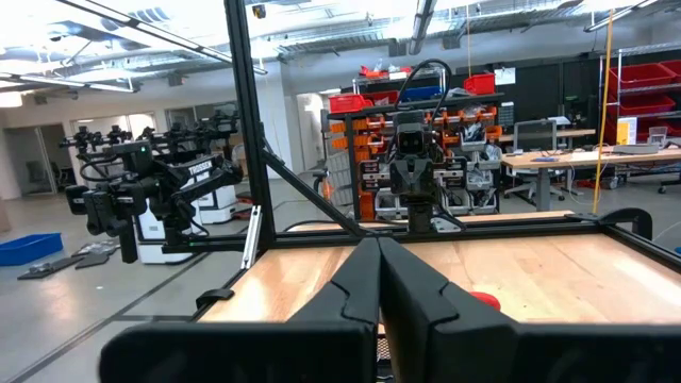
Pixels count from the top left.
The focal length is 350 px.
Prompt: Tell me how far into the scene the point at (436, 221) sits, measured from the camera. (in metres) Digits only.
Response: 0.78

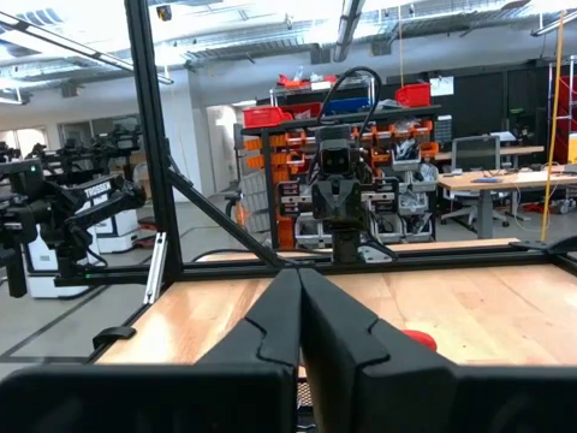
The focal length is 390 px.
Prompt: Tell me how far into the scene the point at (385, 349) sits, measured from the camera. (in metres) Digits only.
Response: 0.06

